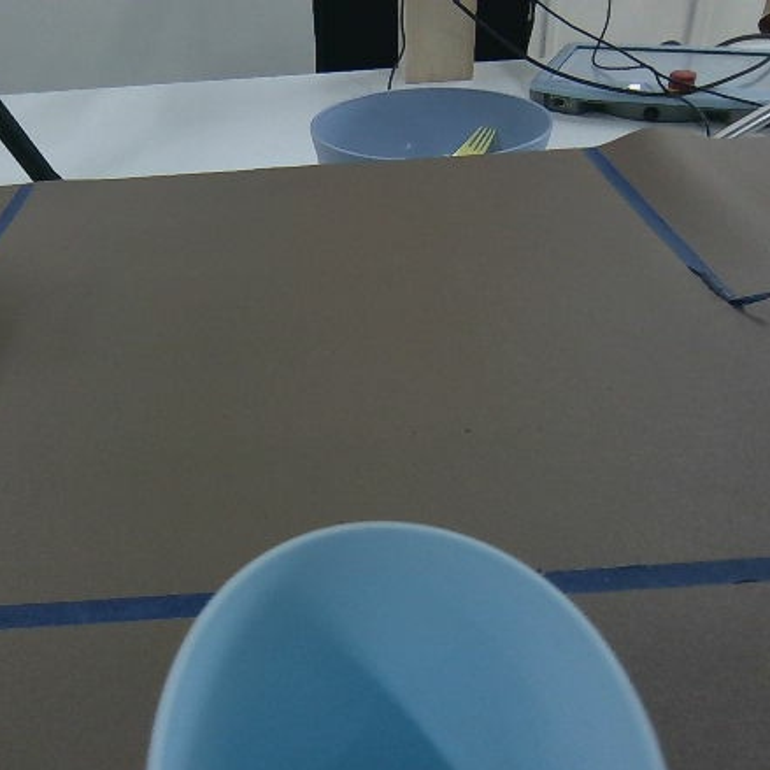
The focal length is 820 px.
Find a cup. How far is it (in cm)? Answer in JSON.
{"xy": [411, 702], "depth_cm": 14.5}
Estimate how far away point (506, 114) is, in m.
0.689
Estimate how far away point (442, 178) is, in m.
0.488
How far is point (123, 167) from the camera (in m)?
0.822
